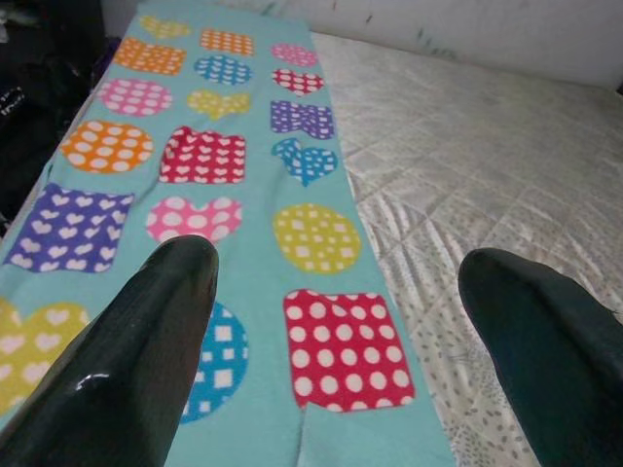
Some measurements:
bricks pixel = Can't see any bricks
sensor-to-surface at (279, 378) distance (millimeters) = 401
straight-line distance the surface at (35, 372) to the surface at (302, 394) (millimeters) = 246
